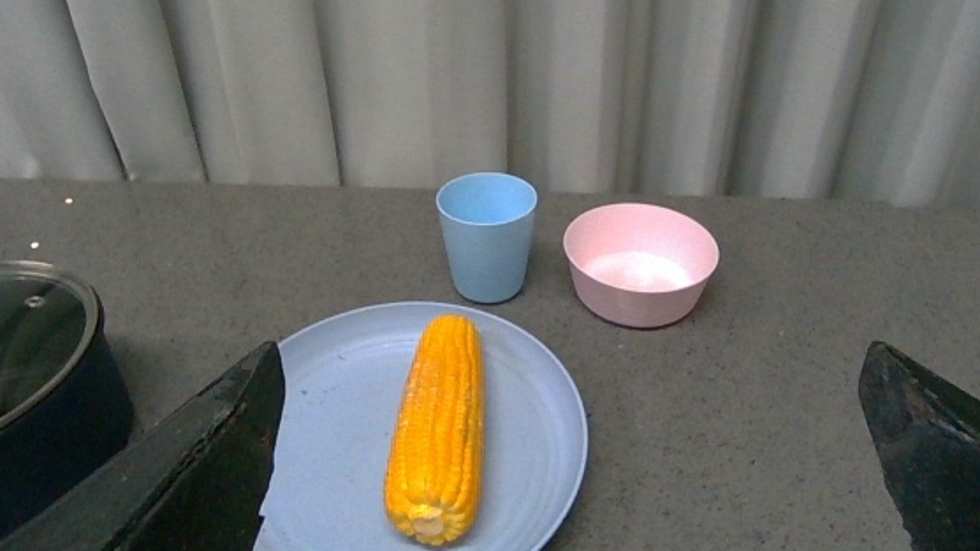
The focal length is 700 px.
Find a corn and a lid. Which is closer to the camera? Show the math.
Corn: pixel (431, 492), depth ≈ 35.3 cm
Lid: pixel (20, 326), depth ≈ 45.6 cm
Comparison: 35.3 < 45.6
Closer: corn
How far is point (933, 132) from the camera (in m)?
0.651
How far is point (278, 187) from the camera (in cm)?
72.2
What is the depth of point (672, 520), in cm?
39.0
